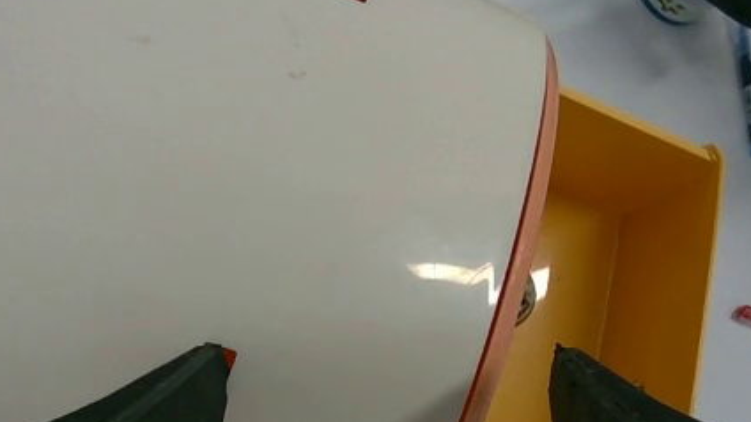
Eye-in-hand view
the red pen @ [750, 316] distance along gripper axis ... 22 centimeters
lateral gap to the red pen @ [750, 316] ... 25 centimeters to the right
